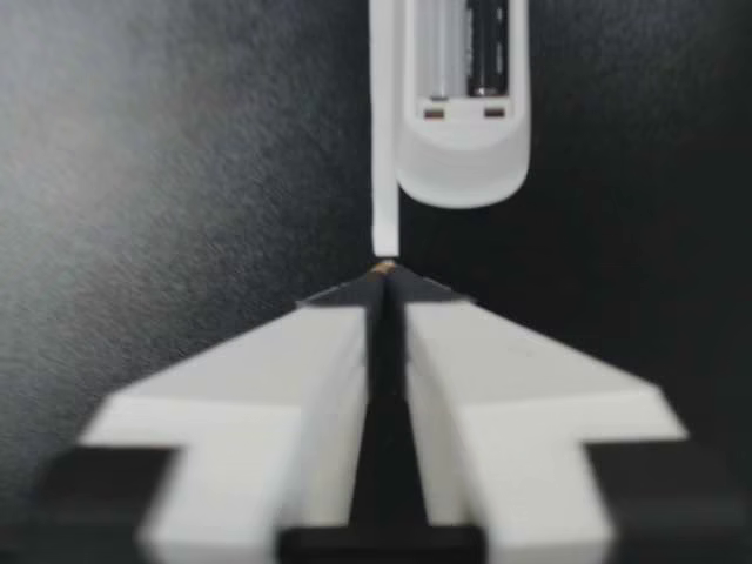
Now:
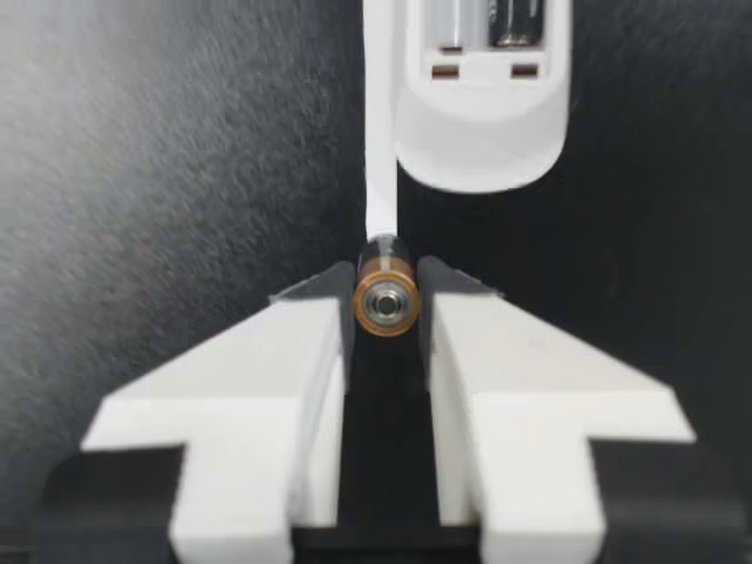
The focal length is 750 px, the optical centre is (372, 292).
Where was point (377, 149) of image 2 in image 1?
[382, 176]
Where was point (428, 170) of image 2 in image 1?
[423, 192]
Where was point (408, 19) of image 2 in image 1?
[405, 75]
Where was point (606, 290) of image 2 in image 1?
[567, 288]
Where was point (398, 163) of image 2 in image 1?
[400, 186]
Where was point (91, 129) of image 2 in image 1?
[156, 163]
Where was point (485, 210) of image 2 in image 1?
[468, 225]
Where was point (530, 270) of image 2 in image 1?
[505, 273]
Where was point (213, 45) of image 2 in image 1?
[254, 97]
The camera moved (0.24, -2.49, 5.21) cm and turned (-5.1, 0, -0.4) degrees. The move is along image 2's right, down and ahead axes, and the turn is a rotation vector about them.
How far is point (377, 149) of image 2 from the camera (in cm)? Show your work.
In image 1: (382, 176)
Lens distortion: small
Without the rotation = (382, 176) rotated by (5.1, 0, 0.4) degrees = (383, 107)
Disparity in y = 107 - 149 = -42 px
Pixels from centre = 107 - 292 = -185 px
Depth = (focal length * move down - pixels from centre * move ahead) / disparity = (750 * (-2.49) - (-185) * 5.21) / (-42) = (-1867.5 - (-963.85)) / (-42) = -903.65 / (-42) = 21.5 cm
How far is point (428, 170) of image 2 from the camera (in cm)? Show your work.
In image 1: (423, 192)
Lens distortion: small
Without the rotation = (423, 192) rotated by (5.1, 0, 0.4) degrees = (425, 123)
Disparity in y = 123 - 170 = -47 px
Pixels from centre = 123 - 292 = -169 px
Depth = (focal length * move down - pixels from centre * move ahead) / disparity = (750 * (-2.49) - (-169) * 5.21) / (-47) = (-1867.5 - (-880.49)) / (-47) = -987.01 / (-47) = 21.0 cm
